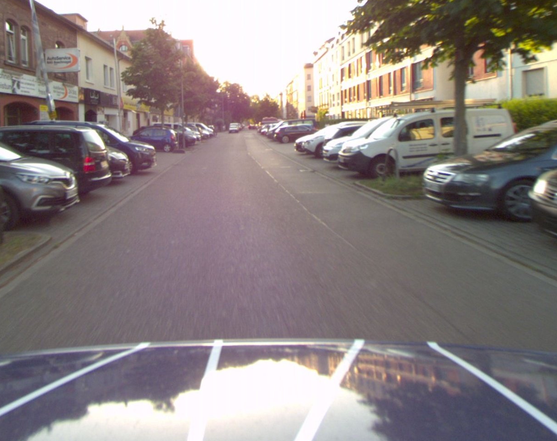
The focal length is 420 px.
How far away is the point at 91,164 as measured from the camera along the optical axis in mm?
8301

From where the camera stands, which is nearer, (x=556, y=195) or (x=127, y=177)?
(x=556, y=195)

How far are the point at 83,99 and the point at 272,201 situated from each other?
67.4 ft

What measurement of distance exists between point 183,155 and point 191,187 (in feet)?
41.9

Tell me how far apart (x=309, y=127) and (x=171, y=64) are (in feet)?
43.2

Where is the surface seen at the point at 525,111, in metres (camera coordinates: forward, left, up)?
(14.96, -8.17, 3.77)

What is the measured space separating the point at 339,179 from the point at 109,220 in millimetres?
7440

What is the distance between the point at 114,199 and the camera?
9.58 meters

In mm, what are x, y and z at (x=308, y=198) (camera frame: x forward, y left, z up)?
(9877, -619, 539)

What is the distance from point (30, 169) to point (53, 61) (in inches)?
643

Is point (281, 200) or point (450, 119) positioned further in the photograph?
point (450, 119)

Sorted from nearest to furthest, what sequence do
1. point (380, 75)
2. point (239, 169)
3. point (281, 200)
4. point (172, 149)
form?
point (281, 200)
point (239, 169)
point (172, 149)
point (380, 75)

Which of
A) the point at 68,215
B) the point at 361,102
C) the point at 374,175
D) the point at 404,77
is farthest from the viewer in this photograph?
the point at 361,102

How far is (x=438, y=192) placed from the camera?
740 cm

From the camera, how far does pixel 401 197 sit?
9.28 m

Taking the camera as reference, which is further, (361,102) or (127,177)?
(361,102)

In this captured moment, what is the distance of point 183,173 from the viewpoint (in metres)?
15.1

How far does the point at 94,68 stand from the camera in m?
26.2

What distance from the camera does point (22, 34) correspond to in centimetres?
1769

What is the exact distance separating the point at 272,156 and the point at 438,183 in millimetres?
15255

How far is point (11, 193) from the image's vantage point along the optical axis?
5774 mm

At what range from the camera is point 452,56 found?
11293mm

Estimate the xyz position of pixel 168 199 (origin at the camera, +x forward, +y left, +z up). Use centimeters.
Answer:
(976, 267, 47)
